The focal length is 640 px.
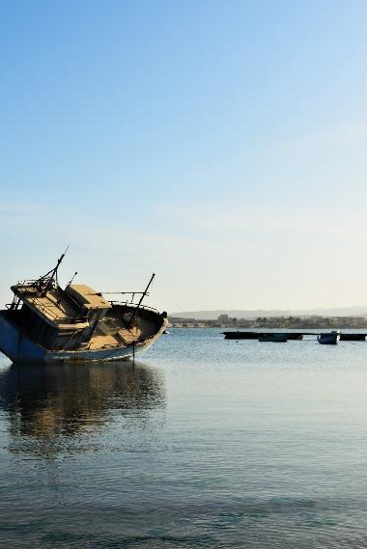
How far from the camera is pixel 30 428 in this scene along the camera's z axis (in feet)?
87.6

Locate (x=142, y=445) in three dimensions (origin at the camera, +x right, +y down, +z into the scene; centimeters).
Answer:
(-145, 605, 2288)

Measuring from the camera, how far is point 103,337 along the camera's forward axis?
223 feet

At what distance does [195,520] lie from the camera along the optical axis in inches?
563

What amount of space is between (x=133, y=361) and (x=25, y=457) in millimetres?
50272

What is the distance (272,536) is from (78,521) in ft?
13.7

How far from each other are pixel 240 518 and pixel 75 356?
158ft

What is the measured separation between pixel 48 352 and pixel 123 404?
80.9 feet

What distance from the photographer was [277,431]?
87.0ft

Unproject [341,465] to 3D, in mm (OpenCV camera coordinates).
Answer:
(4890, 5940, 20251)

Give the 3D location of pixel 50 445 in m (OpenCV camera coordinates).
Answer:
(-4.68, 6.03, 22.72)

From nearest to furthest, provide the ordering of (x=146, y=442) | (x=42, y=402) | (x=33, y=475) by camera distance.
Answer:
1. (x=33, y=475)
2. (x=146, y=442)
3. (x=42, y=402)

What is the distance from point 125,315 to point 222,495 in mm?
56149

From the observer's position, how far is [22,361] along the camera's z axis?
198ft

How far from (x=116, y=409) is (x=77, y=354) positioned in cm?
2874

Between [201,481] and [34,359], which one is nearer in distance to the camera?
[201,481]

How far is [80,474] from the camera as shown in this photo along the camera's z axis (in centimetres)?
1847

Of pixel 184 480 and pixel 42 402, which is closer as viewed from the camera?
pixel 184 480

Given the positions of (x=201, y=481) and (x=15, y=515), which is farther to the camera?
(x=201, y=481)

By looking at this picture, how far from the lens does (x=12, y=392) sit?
4142 cm

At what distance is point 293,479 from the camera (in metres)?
18.2

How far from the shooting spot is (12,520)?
46.0 feet

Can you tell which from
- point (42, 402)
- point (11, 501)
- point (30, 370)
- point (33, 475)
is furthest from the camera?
point (30, 370)
